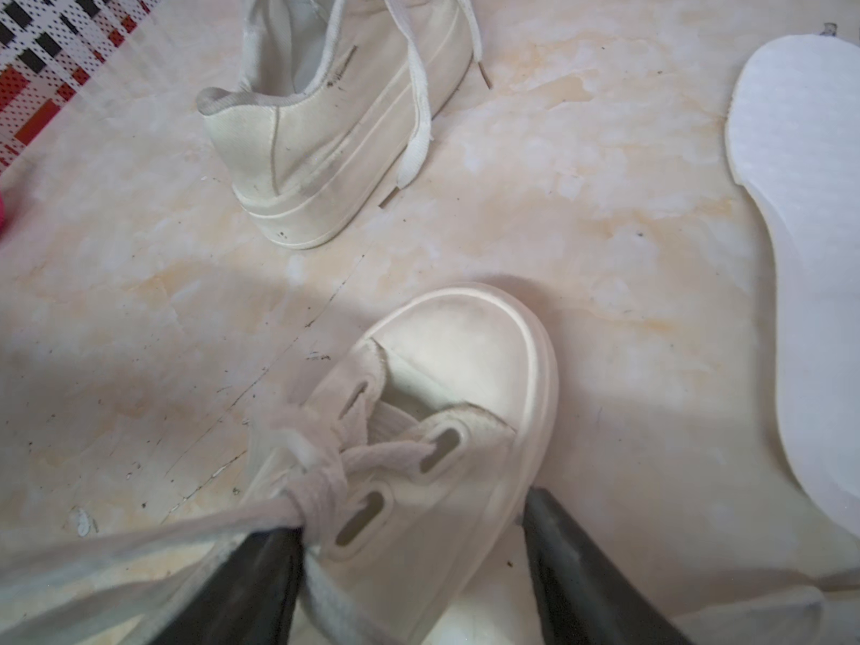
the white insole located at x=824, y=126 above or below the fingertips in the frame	above
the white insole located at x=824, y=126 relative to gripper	8.3 inches right, 3.4 inches up, 5.7 inches forward
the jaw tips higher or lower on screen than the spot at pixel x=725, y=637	higher
